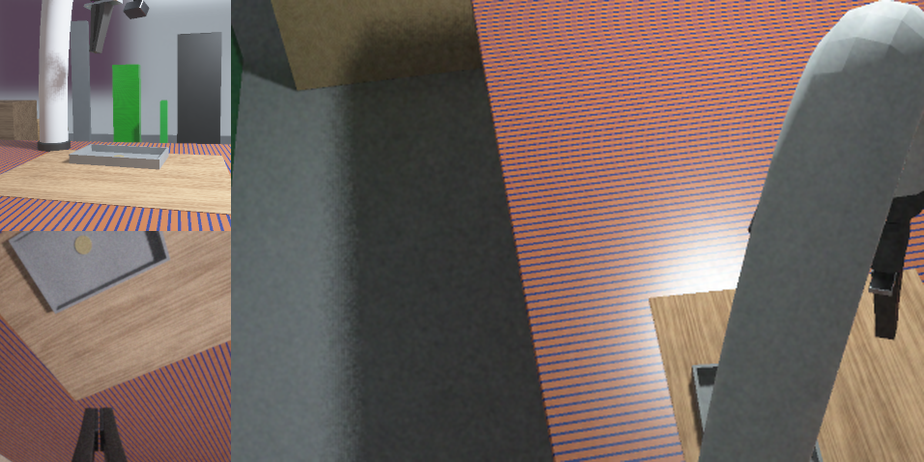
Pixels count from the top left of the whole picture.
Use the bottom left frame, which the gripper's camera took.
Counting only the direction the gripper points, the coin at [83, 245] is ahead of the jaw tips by 206 millimeters.
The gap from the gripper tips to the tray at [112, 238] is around 252 millimeters.
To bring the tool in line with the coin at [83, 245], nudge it left.
